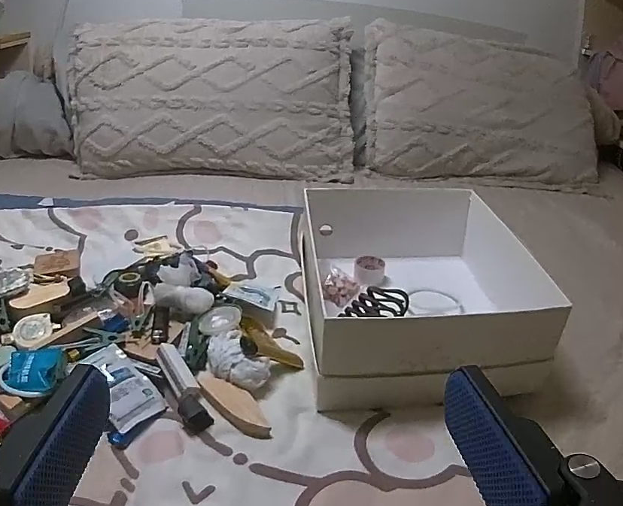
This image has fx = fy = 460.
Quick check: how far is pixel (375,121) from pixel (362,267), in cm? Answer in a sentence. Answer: As the crow flies, pixel (375,121) to pixel (362,267) is 51.3 centimeters.
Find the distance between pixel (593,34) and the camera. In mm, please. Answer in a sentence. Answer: The depth of pixel (593,34) is 1334 millimeters.
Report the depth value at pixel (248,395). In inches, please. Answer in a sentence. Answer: Measured from the camera, pixel (248,395) is 17.3 inches away.
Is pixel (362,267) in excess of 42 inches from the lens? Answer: No
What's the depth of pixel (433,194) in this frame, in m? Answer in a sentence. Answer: In camera coordinates, pixel (433,194) has a depth of 0.672 meters.
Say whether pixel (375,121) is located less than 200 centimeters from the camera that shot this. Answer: Yes
